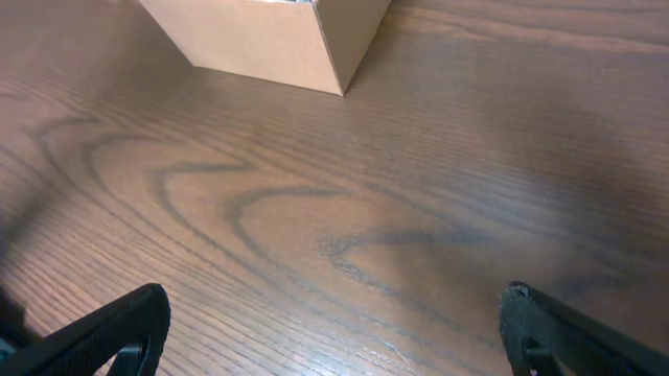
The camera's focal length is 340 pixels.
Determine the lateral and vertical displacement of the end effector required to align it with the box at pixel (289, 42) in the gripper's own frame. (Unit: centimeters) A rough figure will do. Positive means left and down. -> (+4, -6)
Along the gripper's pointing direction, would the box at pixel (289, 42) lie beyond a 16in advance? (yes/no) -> No
